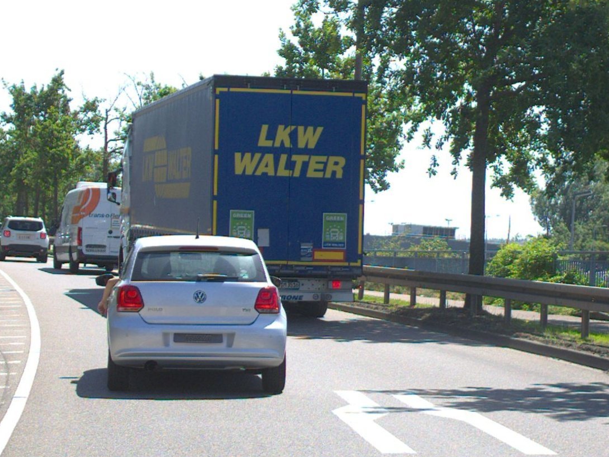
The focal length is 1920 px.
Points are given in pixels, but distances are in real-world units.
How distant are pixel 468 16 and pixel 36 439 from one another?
846 inches

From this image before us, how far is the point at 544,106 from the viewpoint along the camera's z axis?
3109cm

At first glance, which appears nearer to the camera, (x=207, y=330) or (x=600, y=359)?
(x=207, y=330)

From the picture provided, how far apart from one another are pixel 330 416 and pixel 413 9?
692 inches

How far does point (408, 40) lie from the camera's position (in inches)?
1262

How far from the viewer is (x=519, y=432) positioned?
14812mm

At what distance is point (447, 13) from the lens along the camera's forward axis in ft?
102

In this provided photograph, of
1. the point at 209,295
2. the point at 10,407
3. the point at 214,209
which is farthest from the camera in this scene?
the point at 214,209

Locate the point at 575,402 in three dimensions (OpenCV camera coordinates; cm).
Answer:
(251, 160, 1782)

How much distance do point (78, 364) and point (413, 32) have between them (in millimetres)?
12677

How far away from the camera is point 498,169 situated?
108ft

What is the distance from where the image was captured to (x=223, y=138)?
31958 mm

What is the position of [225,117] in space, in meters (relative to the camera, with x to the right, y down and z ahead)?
(-1.28, -1.81, 31.51)

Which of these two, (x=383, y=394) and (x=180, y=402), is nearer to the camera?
(x=180, y=402)

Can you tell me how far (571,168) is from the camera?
98.5 ft

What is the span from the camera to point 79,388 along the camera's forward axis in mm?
17899

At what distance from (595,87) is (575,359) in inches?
321

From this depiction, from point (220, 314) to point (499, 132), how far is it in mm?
16592

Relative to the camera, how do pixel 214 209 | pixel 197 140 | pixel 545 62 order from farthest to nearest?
pixel 197 140
pixel 214 209
pixel 545 62

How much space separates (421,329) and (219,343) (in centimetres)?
1384

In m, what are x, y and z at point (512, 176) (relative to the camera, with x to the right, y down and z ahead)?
(3.87, -0.97, 35.71)

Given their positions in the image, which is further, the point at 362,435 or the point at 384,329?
the point at 384,329

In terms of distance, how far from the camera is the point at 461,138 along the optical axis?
35458 mm
